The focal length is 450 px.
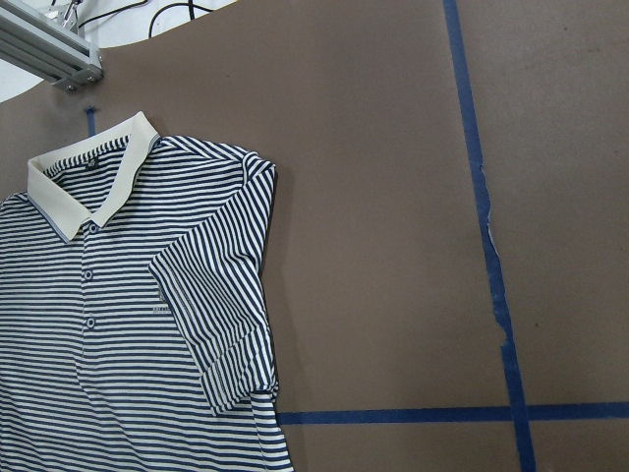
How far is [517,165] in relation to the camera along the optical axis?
334mm

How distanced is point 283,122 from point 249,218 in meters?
0.096

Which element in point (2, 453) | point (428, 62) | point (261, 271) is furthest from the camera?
point (2, 453)

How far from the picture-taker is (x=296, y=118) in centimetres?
41.5

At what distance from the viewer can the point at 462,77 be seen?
0.359 meters

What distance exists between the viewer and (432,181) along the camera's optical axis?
0.357 m

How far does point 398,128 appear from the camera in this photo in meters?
0.374

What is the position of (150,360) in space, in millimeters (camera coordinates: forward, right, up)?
(437, -159, -121)

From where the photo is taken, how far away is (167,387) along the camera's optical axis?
426 millimetres

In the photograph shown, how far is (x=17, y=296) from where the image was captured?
1.726 ft

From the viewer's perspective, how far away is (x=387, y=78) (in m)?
0.384

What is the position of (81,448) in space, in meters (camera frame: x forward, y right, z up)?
(0.458, -0.237, -0.217)

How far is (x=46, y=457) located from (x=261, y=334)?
296 mm

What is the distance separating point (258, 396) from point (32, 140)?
43.2 centimetres

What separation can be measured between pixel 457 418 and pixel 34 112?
0.582 meters

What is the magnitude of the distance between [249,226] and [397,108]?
162 millimetres

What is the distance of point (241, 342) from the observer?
0.385m

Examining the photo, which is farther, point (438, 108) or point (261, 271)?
point (261, 271)

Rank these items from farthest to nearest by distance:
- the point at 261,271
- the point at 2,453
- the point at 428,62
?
the point at 2,453, the point at 261,271, the point at 428,62

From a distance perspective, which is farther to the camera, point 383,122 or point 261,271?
point 261,271

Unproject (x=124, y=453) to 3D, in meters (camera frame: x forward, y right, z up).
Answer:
(0.435, -0.184, -0.210)

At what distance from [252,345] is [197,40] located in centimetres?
31.8

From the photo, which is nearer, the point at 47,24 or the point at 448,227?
the point at 448,227
